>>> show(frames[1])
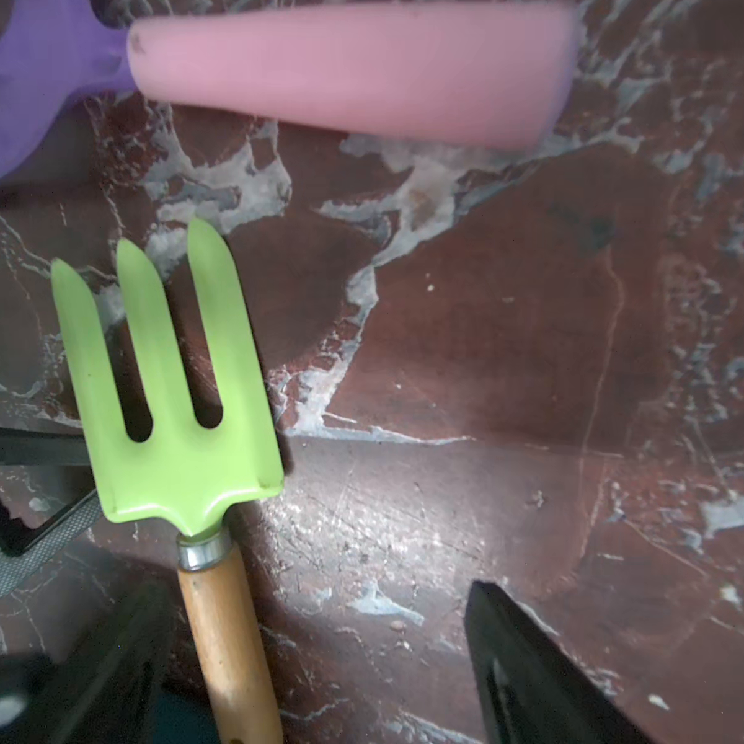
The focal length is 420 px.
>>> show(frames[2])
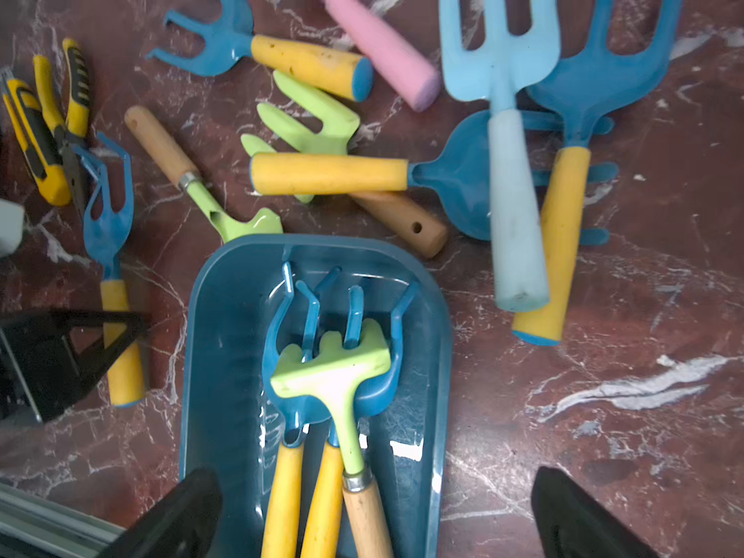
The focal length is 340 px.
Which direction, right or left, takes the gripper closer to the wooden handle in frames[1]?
Left.
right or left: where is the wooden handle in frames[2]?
Left.
